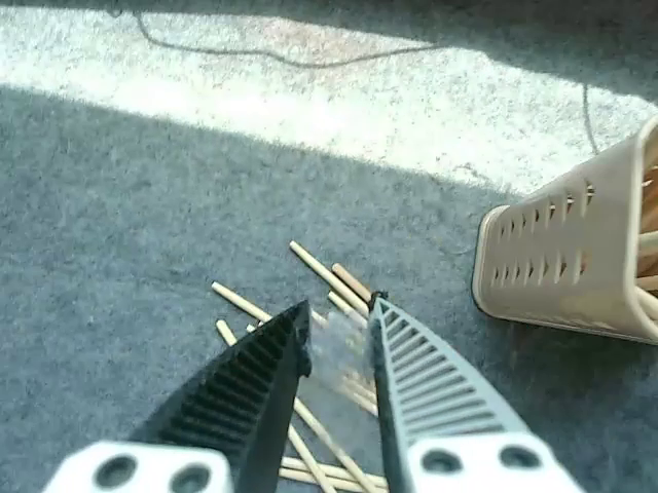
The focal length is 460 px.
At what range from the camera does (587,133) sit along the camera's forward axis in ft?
1.02

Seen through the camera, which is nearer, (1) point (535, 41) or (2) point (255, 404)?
(2) point (255, 404)

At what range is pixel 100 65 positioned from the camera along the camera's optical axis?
1.053 feet

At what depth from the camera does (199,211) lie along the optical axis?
304mm

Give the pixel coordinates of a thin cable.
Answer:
[313,66]

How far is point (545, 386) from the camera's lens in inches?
11.28

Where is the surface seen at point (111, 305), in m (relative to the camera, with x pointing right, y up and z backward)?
(-0.138, -0.038, -0.296)

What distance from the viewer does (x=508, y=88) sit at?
316 mm

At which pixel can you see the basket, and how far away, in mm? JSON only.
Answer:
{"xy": [577, 257], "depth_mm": 177}

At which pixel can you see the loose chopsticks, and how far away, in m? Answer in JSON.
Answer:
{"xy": [327, 274], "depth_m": 0.293}

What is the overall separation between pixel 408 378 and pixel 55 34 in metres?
0.36

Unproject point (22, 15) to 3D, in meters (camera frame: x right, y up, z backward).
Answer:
(-0.219, 0.164, -0.328)

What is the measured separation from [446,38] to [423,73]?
0.102ft

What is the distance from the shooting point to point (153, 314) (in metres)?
0.29

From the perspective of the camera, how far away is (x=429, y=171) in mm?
307

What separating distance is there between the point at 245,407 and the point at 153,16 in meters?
0.32

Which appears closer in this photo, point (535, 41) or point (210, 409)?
point (210, 409)

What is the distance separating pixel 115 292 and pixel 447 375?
10.08 inches

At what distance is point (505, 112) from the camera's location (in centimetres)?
31.3

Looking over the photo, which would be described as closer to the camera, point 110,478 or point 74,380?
point 110,478
